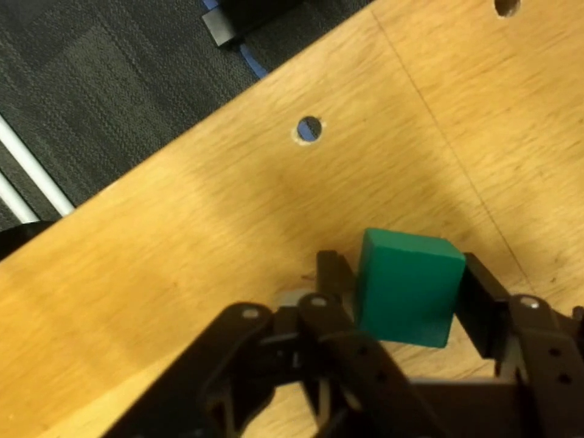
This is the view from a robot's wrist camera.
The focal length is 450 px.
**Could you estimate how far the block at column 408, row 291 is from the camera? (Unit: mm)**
148

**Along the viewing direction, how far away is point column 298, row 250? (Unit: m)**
0.171

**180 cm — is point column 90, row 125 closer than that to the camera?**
yep

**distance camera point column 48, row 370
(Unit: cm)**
18.7

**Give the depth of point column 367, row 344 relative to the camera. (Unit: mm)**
98

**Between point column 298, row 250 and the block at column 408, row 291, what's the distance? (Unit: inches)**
1.8

